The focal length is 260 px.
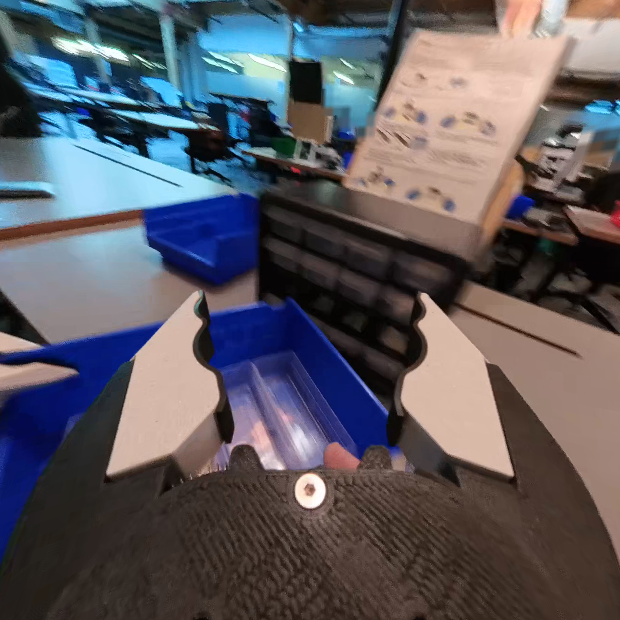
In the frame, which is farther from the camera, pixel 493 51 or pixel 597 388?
pixel 493 51

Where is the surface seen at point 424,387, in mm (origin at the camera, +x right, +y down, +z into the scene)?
(33, 23, 75)

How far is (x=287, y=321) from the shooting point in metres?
0.356

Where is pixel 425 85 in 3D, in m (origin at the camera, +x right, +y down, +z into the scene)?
(0.250, -0.484, 0.561)

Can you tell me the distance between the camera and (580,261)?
1.809 metres

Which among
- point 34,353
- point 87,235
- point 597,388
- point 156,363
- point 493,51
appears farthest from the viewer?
point 87,235

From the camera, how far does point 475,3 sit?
4.614 meters

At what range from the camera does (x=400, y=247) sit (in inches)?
10.37

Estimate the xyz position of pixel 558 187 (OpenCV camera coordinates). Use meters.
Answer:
(1.883, -0.926, 1.972)

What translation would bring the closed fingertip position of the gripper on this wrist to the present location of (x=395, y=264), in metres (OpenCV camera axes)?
(0.092, -0.035, 0.128)

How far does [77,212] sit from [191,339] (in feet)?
2.707

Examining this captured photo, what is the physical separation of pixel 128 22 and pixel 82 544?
7811 millimetres

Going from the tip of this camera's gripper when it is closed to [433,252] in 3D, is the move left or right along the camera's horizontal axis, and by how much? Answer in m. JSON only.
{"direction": "right", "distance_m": 0.117}

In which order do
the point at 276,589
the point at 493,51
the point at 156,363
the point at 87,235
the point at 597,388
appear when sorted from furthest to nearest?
the point at 87,235 → the point at 493,51 → the point at 597,388 → the point at 156,363 → the point at 276,589

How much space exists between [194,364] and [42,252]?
692 mm

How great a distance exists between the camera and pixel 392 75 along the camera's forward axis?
807mm

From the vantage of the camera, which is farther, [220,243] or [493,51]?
[493,51]

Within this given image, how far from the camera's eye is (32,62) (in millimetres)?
4124

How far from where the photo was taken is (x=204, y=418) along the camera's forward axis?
2.61 inches

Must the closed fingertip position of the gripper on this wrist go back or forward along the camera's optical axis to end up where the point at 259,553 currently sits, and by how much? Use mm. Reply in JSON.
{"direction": "back", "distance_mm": 111}

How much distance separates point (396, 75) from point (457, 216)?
36.1cm

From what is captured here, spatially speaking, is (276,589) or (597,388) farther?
(597,388)

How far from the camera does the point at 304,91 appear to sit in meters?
1.809

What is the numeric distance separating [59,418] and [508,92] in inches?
33.64

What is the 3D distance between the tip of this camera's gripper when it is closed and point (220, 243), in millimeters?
369

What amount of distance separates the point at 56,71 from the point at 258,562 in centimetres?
708.6

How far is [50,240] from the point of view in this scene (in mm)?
577
